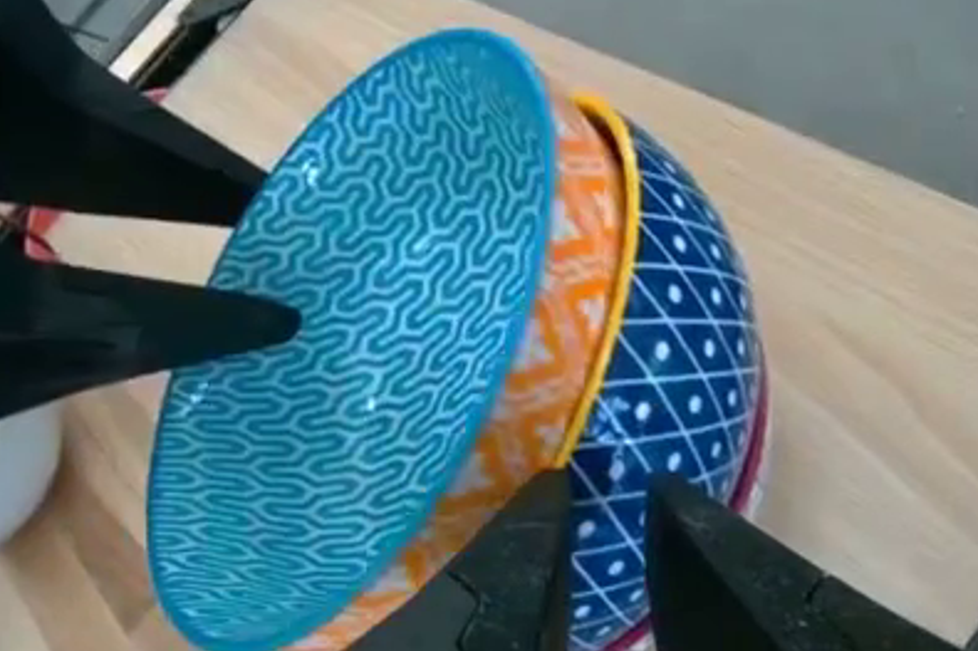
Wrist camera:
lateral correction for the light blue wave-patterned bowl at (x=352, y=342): 54 millimetres left
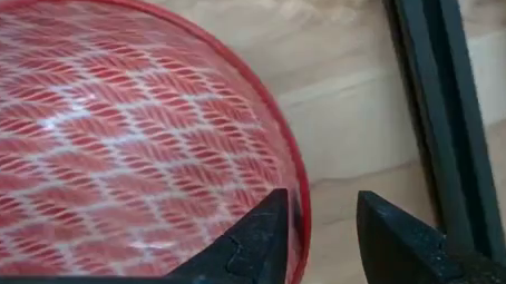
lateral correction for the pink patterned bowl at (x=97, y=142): 86 millimetres left
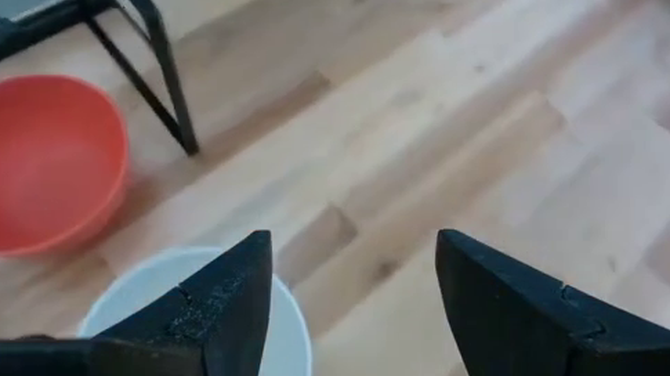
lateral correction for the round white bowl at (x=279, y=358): 36 millimetres left
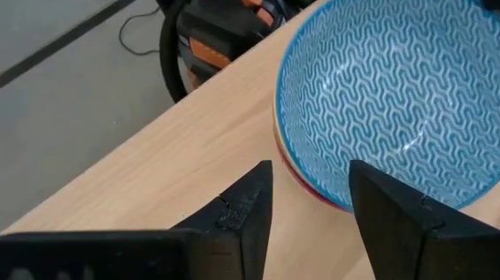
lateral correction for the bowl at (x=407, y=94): 60 millimetres right
